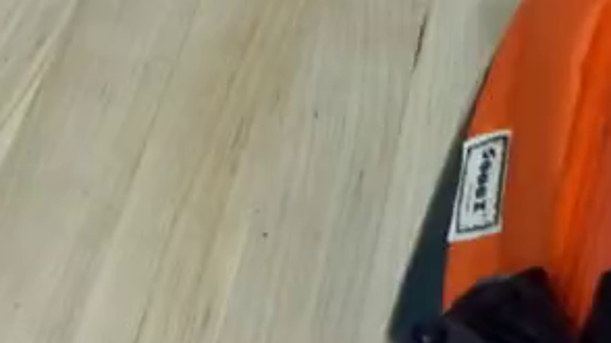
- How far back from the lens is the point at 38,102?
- 11.7 inches.
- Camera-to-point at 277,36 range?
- 12.4 inches.
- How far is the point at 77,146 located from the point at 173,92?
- 1.6 inches.
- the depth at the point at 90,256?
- 10.5 inches.
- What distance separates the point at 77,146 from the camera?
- 11.3 inches.
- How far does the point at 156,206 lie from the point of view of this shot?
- 10.9 inches.
